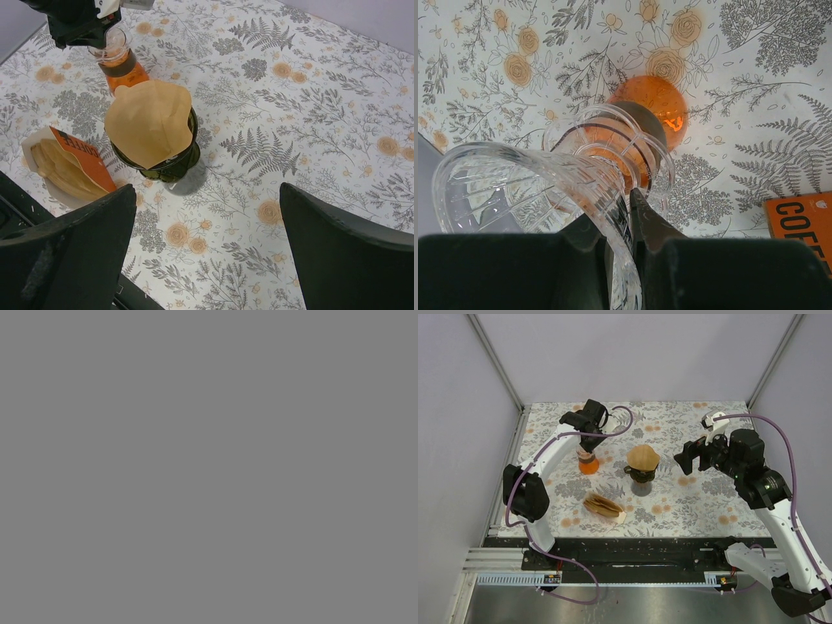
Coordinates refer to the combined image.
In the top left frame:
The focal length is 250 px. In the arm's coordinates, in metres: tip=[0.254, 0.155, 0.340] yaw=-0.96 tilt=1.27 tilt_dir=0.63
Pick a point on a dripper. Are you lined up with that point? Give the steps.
Dripper: pixel (176, 162)
Spot straight below the gripper: (224, 239)
Offset right in the picture ≈ -0.045 m
Offset up in the picture ≈ 0.066 m
Picture right, in the arm's axes = (cos(yaw), sin(yaw)) = (cos(-0.96), sin(-0.96)) = (0.574, -0.819)
Picture up, in the arm's axes = (-sin(yaw), cos(yaw)) = (0.819, 0.574)
Move = offset right × picture right + offset up × picture up = -0.045 × (0.574, -0.819) + 0.066 × (0.819, 0.574) = (0.028, 0.075) m
Goal = tip + move = (0.254, 0.155) + (0.028, 0.075) = (0.282, 0.230) m
Length of the move = √(0.028² + 0.075²) = 0.080 m
Lined up (within 0.02 m)? 0.080 ≥ 0.02, so no
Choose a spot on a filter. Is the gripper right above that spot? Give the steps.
Filter: pixel (149, 120)
Spot straight below the gripper: (224, 239)
Offset right in the picture ≈ -0.088 m
Offset up in the picture ≈ 0.135 m
Picture right, in the arm's axes = (cos(yaw), sin(yaw)) = (cos(-0.96), sin(-0.96)) = (0.574, -0.819)
Picture up, in the arm's axes = (-sin(yaw), cos(yaw)) = (0.819, 0.574)
Move = offset right × picture right + offset up × picture up = -0.088 × (0.574, -0.819) + 0.135 × (0.819, 0.574) = (0.060, 0.150) m
Goal = tip + move = (0.254, 0.155) + (0.060, 0.150) = (0.314, 0.305) m
Length of the move = √(0.060² + 0.150²) = 0.162 m
Lined up (within 0.02 m)? 0.162 ≥ 0.02, so no
